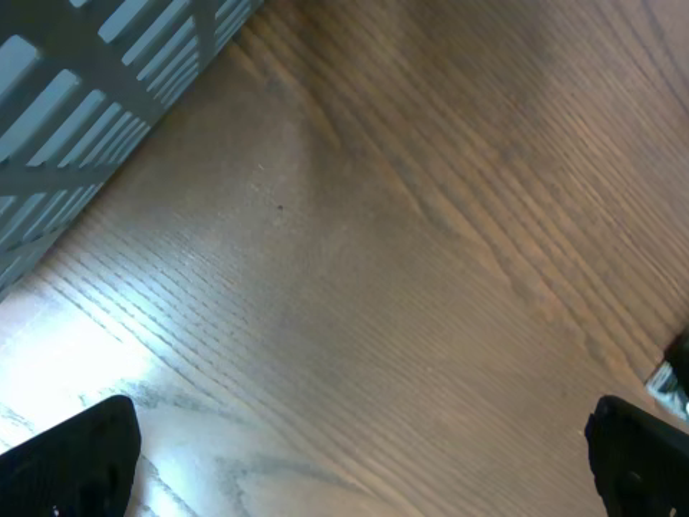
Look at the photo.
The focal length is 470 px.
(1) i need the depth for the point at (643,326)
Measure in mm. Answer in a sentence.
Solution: Relative to the camera, the point at (643,326) sits at a depth of 370 millimeters.
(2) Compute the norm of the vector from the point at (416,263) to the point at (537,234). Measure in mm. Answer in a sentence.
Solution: The Euclidean distance from the point at (416,263) to the point at (537,234) measures 96 millimeters.
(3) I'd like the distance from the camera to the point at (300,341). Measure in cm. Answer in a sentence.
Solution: In this image, the depth of the point at (300,341) is roughly 31.3 centimeters.
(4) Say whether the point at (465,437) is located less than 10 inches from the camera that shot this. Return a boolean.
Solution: false
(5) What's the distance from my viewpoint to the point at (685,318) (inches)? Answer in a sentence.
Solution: Seen from the camera, the point at (685,318) lies at a depth of 14.9 inches.
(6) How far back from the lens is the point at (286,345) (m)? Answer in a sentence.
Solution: The range from the camera to the point at (286,345) is 0.312 meters.
